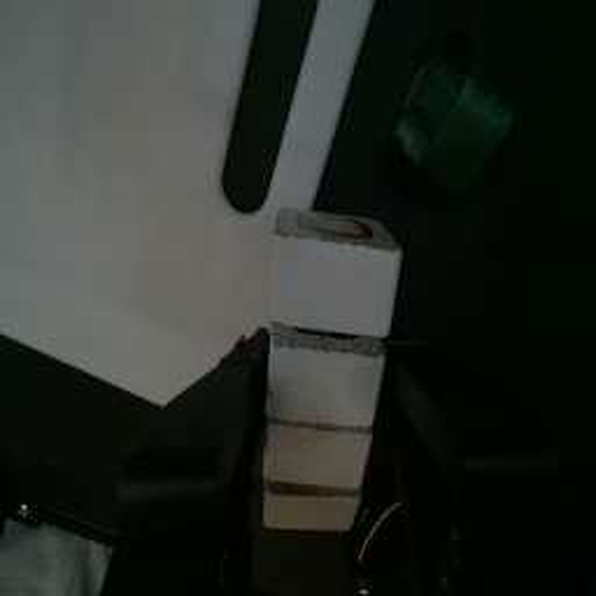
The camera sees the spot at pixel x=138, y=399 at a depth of 20.6 cm.
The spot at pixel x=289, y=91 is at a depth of 15.1 cm.
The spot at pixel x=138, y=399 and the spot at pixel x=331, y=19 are 17.5 cm apart.
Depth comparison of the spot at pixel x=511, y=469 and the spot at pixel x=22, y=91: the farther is the spot at pixel x=22, y=91.
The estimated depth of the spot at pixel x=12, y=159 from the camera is 16.6 cm.
